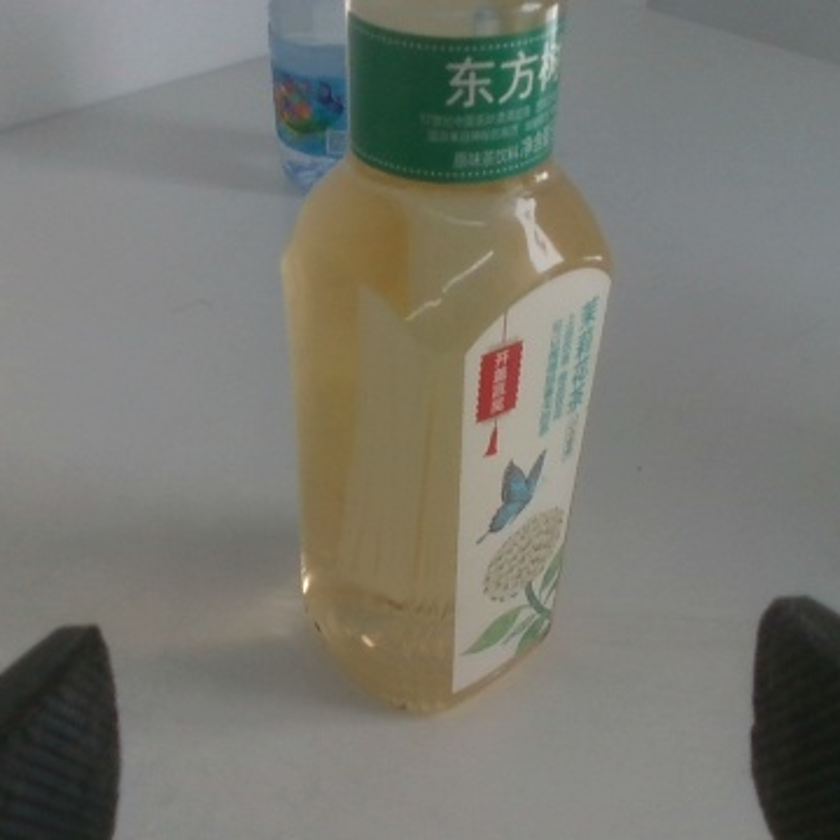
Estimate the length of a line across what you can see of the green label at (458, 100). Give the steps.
Real span ≈ 3.7 cm
Endpoints: (351, 98), (554, 102)
Span in the image = √((554 − 351)² + (102 − 98)²) = 203 px
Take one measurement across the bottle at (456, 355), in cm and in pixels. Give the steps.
Real span ≈ 6.6 cm
Endpoints: (292, 355), (596, 355)
Span in the image = 596 − 292 = 304 px
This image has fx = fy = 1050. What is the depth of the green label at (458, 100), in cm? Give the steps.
Depth = focal length × real span / span in the image = 1050 × 3.7 / 203 = 19.1 cm
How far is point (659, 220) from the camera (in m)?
0.513
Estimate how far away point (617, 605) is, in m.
0.316
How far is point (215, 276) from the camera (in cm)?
46.6
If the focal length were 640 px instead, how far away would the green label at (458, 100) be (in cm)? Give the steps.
Depth = focal length × real span / span in the image = 640 × 3.7 / 203 = 11.7 cm
